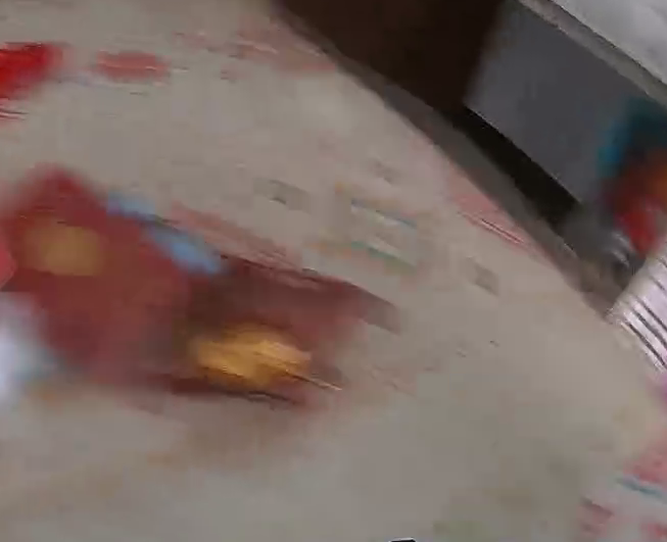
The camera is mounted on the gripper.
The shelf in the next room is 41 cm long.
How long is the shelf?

The shelf is 41 cm long.

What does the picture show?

A blurry, tilted view of a pale surface with a dark red and yellow-orange item on it and other colourful items near the edges.

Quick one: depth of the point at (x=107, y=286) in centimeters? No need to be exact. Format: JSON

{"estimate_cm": 22}

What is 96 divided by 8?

12

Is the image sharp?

No, heavy motion blur

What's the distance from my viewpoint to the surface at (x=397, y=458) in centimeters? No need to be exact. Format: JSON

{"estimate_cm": 23}

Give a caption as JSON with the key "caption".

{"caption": "Blurred view of a dark red and yellow item on a pale surface"}

